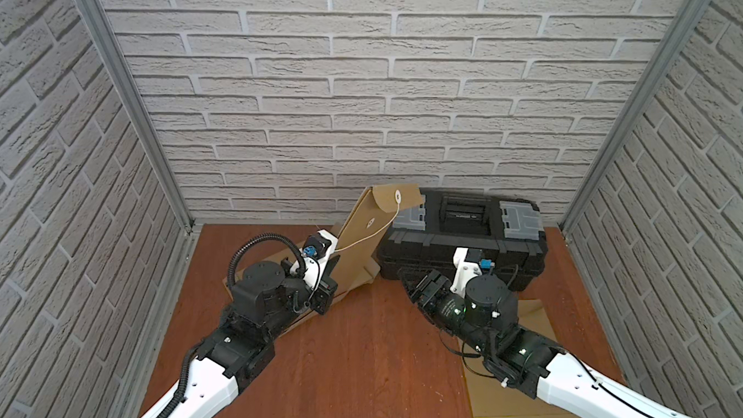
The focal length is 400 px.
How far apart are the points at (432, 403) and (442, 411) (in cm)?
2.5
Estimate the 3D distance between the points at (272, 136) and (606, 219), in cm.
93.1
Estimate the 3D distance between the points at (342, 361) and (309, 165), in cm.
54.3
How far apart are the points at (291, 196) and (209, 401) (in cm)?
80.4
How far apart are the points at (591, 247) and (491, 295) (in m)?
0.80
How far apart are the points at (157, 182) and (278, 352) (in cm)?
58.9
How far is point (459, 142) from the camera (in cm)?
105.8
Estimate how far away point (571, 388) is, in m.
0.51
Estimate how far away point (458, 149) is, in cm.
107.6
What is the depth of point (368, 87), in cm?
94.5
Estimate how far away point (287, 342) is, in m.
0.98
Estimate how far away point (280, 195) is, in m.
1.20
